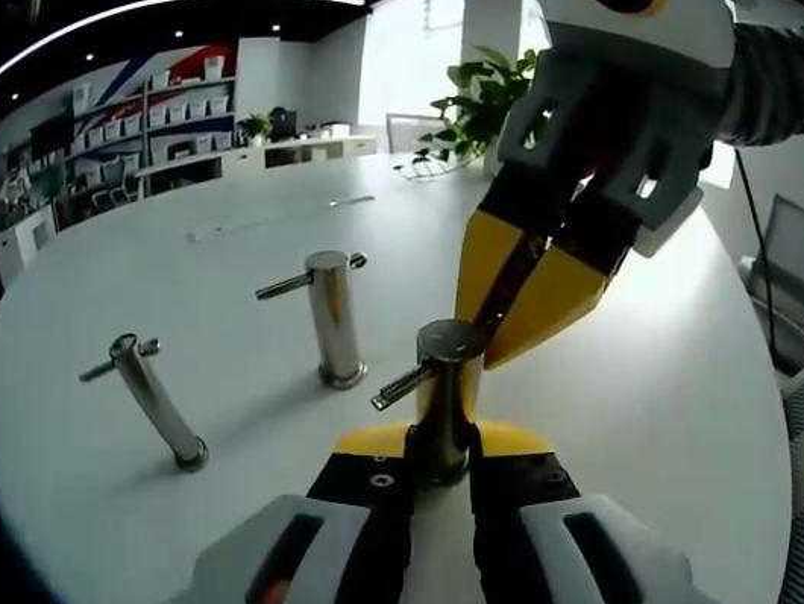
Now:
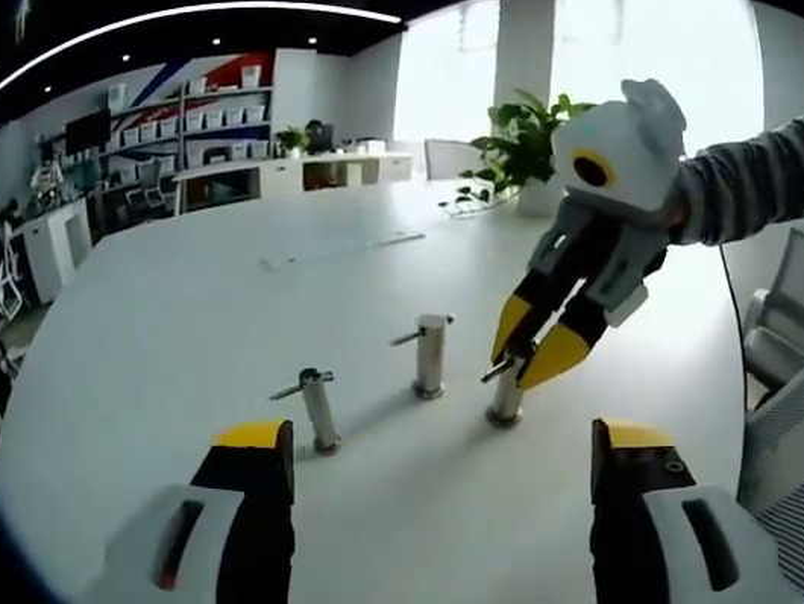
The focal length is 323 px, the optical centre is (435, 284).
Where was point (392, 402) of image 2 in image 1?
[288, 395]
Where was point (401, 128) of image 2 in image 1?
[365, 112]
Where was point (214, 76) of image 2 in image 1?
[177, 69]
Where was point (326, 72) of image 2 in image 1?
[290, 59]
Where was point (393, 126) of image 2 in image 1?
[358, 111]
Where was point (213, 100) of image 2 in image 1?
[176, 94]
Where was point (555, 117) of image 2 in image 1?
[522, 75]
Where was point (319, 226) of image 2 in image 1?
[259, 197]
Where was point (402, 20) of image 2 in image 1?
[367, 2]
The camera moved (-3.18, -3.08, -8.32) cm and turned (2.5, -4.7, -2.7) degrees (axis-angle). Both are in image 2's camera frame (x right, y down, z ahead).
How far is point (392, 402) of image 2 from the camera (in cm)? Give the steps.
Same point in image 1: (288, 395)
Lens distortion: too large to triangulate
Depth by eye: about 22.9 cm
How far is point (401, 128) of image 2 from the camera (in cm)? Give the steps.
Same point in image 1: (365, 112)
Lens distortion: too large to triangulate
Depth by eye: about 412.6 cm
